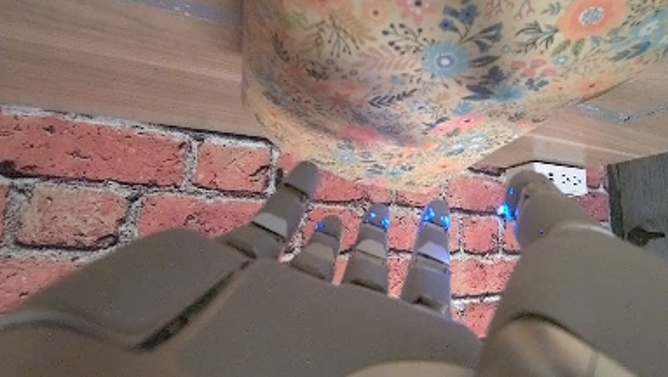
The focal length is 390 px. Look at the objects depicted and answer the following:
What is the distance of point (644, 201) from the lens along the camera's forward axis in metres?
1.487

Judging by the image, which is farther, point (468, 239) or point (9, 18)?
point (468, 239)

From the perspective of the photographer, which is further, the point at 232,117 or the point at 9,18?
the point at 232,117

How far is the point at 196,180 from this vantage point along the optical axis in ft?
1.677

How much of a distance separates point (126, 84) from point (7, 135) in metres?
0.162

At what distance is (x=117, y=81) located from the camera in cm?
38.4

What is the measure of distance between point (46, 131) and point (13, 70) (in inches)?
4.17

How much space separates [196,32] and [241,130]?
22.2cm

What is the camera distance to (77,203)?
47.0cm

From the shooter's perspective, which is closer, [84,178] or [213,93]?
[213,93]

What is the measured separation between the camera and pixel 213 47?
30.9cm

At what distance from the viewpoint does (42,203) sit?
46.1 centimetres

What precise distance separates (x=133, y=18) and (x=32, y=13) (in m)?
0.060

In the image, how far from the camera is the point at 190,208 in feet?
1.658

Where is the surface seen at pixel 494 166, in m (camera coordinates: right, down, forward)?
(0.296, -0.037, 0.673)

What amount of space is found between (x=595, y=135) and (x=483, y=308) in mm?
322

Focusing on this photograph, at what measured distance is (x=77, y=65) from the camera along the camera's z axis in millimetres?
356

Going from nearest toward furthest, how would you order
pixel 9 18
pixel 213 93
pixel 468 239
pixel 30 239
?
pixel 9 18
pixel 213 93
pixel 30 239
pixel 468 239

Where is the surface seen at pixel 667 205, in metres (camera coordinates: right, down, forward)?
(1.385, 0.064, 1.399)

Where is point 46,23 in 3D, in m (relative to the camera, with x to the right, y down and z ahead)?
(-0.185, -0.100, 0.294)

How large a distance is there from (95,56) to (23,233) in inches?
8.60

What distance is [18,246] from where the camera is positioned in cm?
45.1

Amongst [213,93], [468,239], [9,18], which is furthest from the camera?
[468,239]
